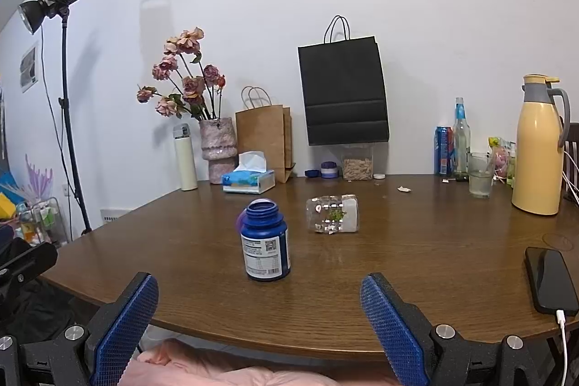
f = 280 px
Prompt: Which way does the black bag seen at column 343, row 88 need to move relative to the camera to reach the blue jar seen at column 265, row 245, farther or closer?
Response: closer

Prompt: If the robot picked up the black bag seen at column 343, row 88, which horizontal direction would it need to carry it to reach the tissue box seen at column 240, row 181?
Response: left

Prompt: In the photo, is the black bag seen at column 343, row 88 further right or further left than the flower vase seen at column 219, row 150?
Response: right

